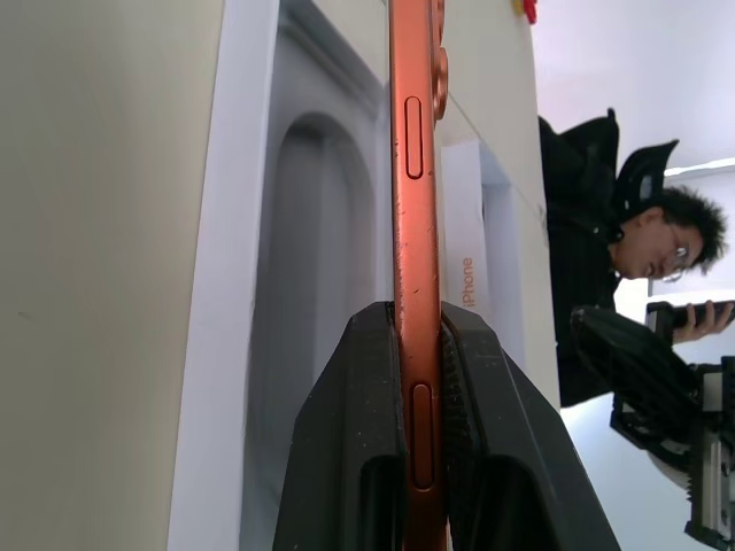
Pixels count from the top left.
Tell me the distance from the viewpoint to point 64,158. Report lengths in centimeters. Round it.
9 centimeters.

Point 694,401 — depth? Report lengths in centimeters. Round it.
20 centimeters.

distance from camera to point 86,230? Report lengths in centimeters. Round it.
10 centimeters.

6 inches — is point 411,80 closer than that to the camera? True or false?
True.

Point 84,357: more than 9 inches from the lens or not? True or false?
False.

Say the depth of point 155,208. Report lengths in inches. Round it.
4 inches.

